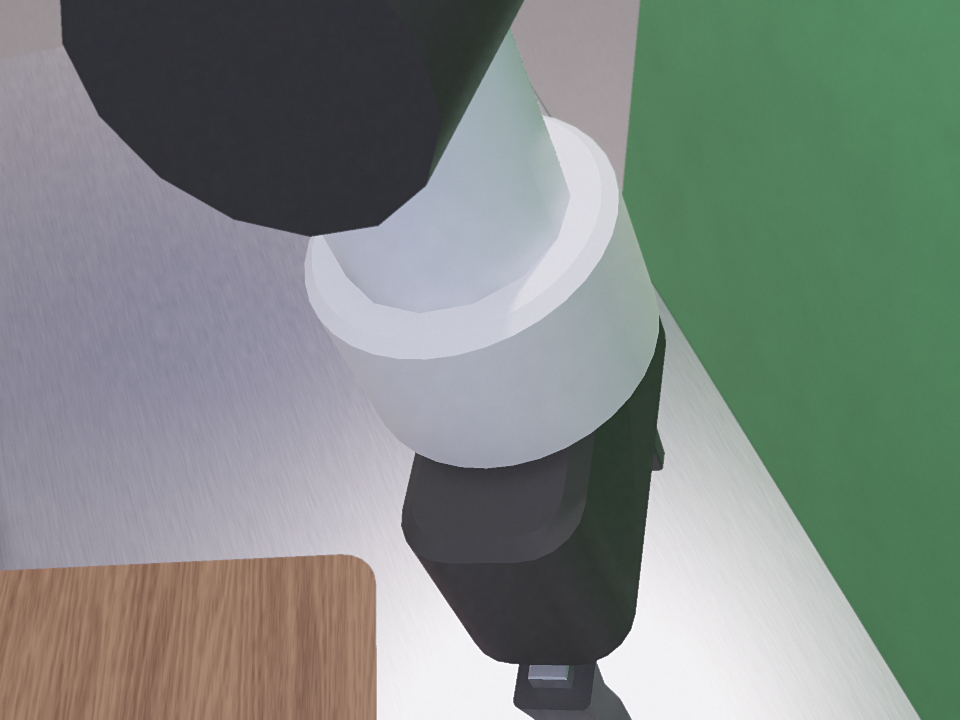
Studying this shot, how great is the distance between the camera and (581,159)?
1.015 ft

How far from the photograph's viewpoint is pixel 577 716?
1.178 feet

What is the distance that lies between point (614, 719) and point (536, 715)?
0.03 m

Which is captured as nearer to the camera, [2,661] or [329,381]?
[2,661]

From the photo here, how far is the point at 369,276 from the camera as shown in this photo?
0.962 feet

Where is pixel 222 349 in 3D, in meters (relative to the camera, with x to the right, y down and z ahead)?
(-0.117, -0.005, 0.643)

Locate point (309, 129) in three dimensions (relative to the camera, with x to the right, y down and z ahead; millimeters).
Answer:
(-29, -39, 239)

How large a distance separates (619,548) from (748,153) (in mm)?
535

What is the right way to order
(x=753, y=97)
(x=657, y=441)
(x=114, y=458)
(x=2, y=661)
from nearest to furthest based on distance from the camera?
(x=657, y=441) < (x=2, y=661) < (x=114, y=458) < (x=753, y=97)

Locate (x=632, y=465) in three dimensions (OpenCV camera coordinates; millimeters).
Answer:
(39, 27, 358)

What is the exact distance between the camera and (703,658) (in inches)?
21.21

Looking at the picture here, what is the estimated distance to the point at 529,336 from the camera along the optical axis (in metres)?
0.29

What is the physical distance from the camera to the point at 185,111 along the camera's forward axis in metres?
0.25

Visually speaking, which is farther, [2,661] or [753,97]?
[753,97]

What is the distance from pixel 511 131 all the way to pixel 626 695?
12.22 inches

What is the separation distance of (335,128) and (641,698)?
34.5cm

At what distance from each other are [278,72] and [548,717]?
0.20 meters

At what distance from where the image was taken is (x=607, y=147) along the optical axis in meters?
1.66

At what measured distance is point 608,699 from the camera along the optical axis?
0.38 m

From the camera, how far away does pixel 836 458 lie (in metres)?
0.83

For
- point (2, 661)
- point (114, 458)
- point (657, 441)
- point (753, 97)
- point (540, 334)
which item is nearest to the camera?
point (540, 334)
